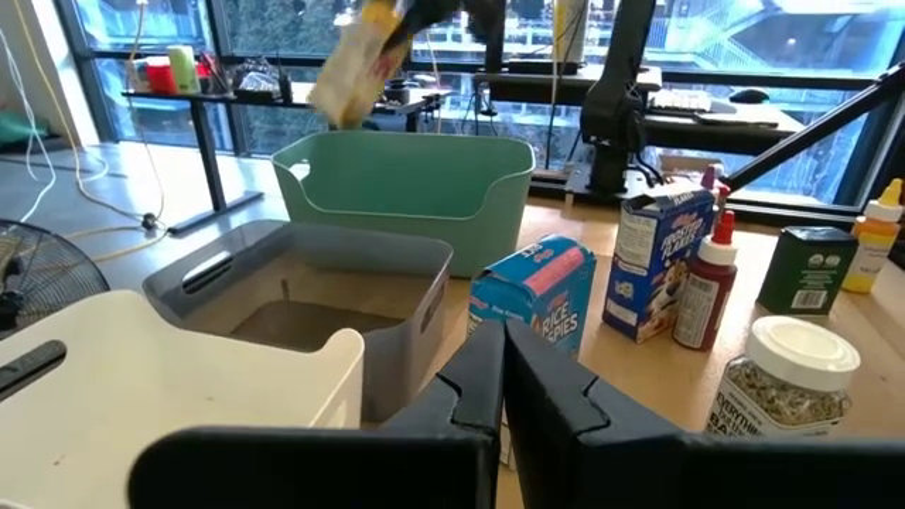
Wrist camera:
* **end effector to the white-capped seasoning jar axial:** 8.7 cm
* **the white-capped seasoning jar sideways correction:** Right: 14.6 cm
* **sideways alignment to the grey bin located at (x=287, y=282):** Left: 17.6 cm
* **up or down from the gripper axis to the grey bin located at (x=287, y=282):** Down
